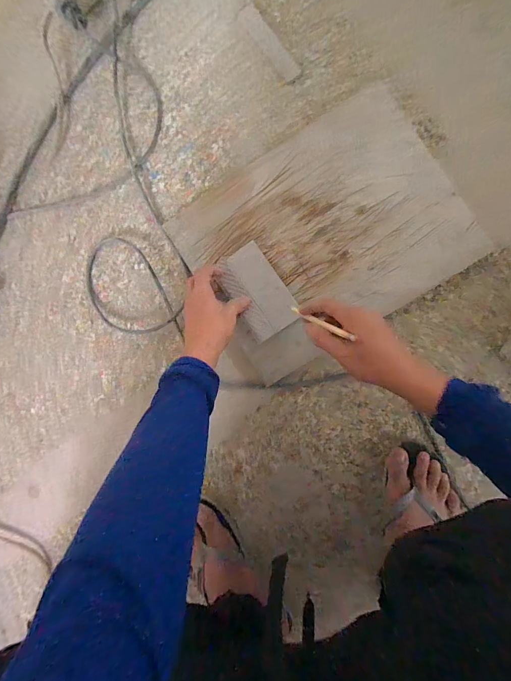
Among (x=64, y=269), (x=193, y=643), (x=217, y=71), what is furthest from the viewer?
(x=64, y=269)

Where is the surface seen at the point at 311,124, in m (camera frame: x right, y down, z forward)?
(0.096, -0.366, 0.492)

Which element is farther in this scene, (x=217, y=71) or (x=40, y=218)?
(x=40, y=218)

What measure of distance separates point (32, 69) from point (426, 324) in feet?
2.874

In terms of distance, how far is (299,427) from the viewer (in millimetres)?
553

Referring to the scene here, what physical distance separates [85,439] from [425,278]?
0.671 metres

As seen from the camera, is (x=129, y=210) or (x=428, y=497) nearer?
(x=428, y=497)

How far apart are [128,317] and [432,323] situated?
0.532 m

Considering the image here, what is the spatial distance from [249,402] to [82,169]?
52.7 centimetres

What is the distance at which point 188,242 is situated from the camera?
52.7 centimetres

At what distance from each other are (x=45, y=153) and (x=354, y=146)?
0.566 meters

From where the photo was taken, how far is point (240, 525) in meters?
0.577

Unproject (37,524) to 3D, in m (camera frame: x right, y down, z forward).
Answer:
(-0.400, 0.335, 0.633)

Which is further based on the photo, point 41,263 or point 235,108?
point 41,263

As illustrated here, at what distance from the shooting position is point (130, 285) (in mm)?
577

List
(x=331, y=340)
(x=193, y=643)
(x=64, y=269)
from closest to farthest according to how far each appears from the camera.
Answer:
(x=331, y=340) → (x=193, y=643) → (x=64, y=269)

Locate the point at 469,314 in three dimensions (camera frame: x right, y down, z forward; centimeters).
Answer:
(35.2, -4.5, 49.0)

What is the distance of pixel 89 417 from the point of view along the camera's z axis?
2.017ft

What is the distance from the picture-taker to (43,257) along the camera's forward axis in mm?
603

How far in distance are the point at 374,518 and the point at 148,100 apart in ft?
2.707

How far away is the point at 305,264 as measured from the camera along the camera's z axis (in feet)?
1.649

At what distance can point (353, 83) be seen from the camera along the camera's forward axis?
47.4 centimetres

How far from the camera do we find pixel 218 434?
575 millimetres
